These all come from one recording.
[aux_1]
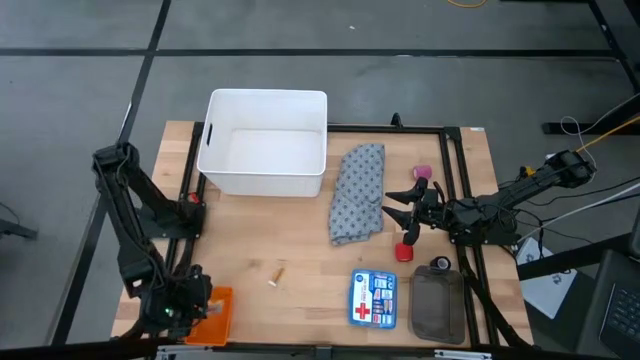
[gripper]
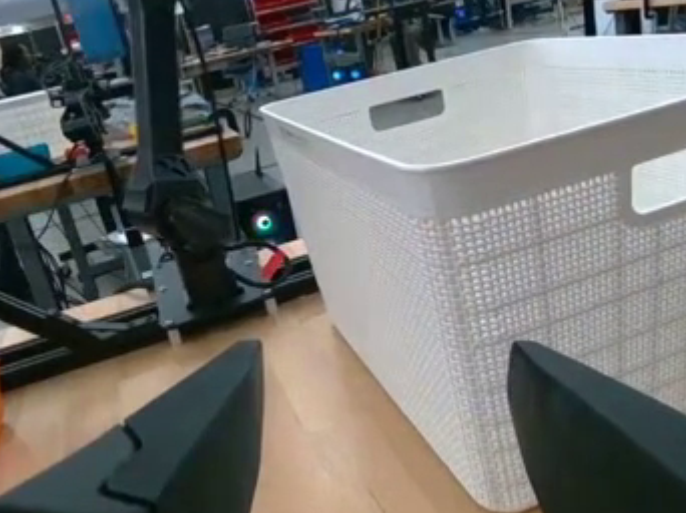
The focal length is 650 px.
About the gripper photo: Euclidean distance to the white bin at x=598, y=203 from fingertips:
0.230 m
